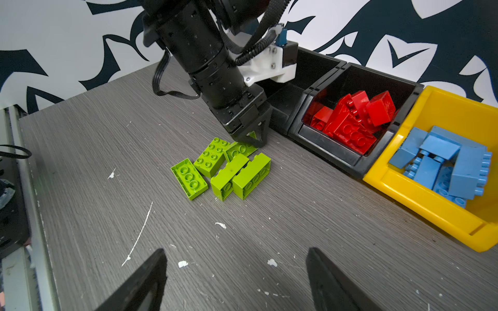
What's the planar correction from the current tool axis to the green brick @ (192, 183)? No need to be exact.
Left by 7 cm, then down by 7 cm

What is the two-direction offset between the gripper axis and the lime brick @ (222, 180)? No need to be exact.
Left by 2 cm, then down by 5 cm

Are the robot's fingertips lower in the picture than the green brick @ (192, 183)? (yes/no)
Yes

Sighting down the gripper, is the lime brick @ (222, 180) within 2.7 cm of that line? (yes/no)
No

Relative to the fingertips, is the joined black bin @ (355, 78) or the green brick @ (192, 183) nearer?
The green brick

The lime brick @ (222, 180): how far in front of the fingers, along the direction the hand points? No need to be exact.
14 cm

